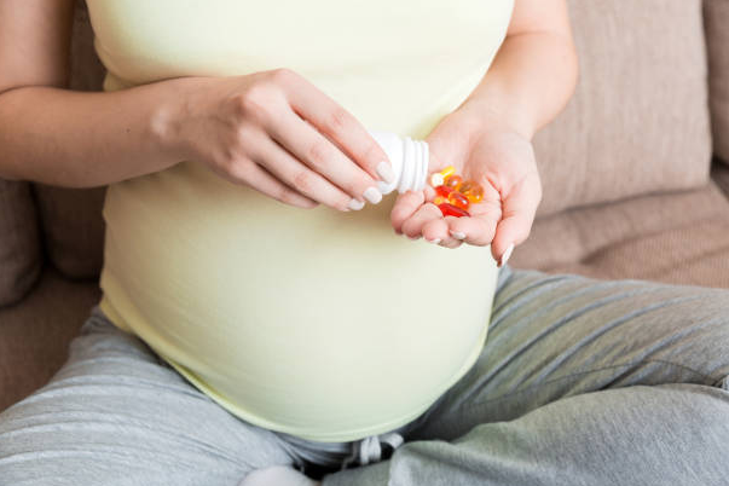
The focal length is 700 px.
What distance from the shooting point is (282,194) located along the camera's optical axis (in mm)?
565

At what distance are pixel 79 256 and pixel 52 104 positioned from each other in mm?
452

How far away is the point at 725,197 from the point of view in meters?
1.43

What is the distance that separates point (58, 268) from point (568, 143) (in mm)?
885

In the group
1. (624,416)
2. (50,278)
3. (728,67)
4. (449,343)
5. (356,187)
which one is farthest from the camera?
(728,67)

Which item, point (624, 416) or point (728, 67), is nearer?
point (624, 416)

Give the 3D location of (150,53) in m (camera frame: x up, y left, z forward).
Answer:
(0.17, 0.19, 0.62)

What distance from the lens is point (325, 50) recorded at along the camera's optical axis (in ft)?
2.06

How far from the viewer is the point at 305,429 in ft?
2.49

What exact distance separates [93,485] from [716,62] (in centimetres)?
131

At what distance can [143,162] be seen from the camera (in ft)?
2.09

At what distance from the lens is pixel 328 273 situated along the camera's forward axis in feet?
2.18

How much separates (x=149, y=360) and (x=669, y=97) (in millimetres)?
1020

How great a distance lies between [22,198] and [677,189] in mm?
1168

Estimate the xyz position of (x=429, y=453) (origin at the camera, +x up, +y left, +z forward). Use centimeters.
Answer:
(-21, -7, 71)

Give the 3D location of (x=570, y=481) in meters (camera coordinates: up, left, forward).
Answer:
(-0.21, -0.18, 0.62)

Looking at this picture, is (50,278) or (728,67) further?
(728,67)

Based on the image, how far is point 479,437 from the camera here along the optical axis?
0.72m

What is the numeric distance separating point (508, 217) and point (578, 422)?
0.21 metres

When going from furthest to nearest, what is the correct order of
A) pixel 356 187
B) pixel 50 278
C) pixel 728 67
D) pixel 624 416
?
pixel 728 67
pixel 50 278
pixel 624 416
pixel 356 187

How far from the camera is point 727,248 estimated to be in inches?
49.0

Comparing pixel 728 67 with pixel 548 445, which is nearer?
pixel 548 445

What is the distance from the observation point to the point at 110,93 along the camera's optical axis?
26.3 inches
